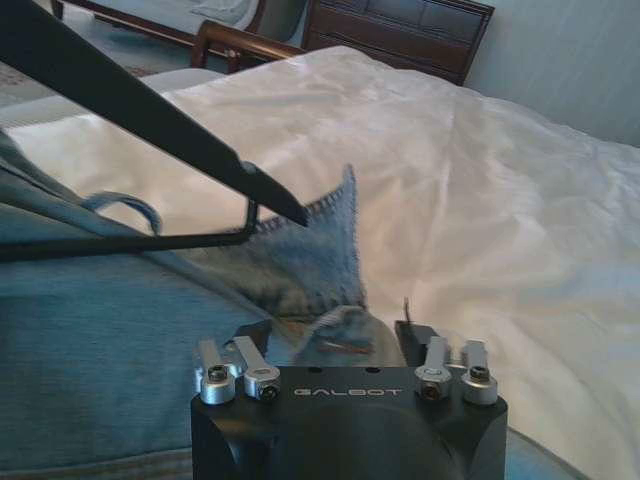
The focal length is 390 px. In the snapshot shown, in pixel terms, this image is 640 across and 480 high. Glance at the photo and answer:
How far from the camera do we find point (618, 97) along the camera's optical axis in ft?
8.769

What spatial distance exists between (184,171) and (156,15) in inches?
110.95

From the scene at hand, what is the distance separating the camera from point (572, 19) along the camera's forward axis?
255.2 centimetres

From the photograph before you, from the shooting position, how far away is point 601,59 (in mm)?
2606

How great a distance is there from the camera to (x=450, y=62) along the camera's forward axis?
247.5 centimetres

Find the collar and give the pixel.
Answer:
[325,251]

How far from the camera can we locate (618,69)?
260.3 cm

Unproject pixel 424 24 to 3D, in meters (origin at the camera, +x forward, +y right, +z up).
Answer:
(2.426, 0.680, 1.360)

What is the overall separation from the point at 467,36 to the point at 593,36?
0.929 metres

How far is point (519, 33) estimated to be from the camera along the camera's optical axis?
2672mm

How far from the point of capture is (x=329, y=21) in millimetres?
2585

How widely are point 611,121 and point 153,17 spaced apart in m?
3.280

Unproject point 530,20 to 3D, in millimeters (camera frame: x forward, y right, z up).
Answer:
(2621, 1454, 1500)

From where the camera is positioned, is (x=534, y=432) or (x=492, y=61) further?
(x=492, y=61)

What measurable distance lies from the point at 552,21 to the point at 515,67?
0.329 m

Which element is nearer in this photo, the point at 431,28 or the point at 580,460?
the point at 580,460

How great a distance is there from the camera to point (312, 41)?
2.675 meters
